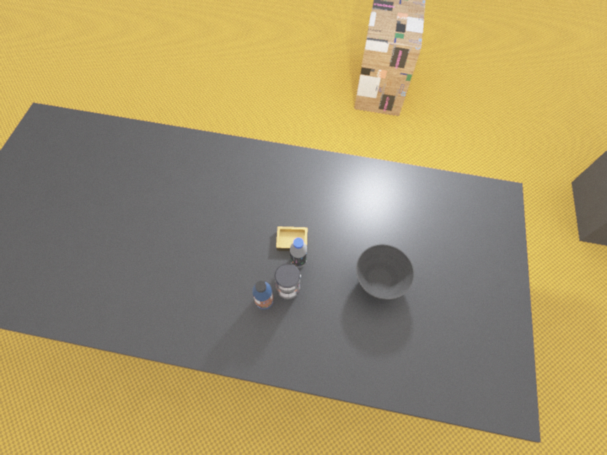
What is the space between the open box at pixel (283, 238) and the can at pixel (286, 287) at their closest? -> 0.09 meters
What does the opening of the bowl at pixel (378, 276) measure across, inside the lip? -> 0.17 meters
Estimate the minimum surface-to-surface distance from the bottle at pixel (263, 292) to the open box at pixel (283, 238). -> 0.14 meters
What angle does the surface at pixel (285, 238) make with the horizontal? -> 0 degrees
